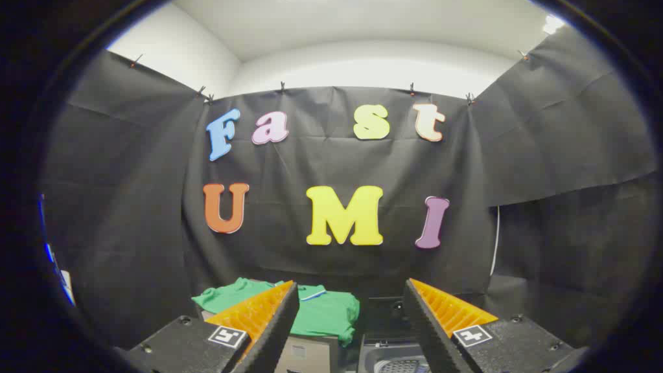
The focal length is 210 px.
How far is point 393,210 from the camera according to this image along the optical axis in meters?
0.972

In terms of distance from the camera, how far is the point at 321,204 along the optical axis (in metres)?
0.983

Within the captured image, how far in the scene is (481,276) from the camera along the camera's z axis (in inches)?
31.15

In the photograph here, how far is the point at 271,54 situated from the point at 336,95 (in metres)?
1.424

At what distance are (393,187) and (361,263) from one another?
45.6cm

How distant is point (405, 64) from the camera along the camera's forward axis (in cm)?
144.4

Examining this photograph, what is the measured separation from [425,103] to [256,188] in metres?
1.124

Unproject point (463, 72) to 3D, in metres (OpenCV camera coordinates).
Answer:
(1.168, -1.277, 1.351)

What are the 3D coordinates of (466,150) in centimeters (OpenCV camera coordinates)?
(76.8, -25.8, 101.1)

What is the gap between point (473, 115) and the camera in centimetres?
103.2

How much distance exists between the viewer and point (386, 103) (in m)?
1.101

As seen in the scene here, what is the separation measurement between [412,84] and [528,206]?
1.079 m

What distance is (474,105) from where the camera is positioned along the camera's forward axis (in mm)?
1020

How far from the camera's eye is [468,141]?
1019 mm

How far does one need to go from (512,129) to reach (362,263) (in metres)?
1.124

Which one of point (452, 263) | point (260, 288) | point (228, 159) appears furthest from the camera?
point (228, 159)

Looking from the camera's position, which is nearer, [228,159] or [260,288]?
[260,288]

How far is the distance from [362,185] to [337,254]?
40.2 centimetres

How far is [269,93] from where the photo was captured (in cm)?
117.2

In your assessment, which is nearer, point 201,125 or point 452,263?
point 452,263

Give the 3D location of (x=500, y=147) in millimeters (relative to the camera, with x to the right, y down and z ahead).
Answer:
(880, -263, 821)

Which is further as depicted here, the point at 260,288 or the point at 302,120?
the point at 302,120

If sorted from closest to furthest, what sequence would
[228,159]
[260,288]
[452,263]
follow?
[260,288]
[452,263]
[228,159]
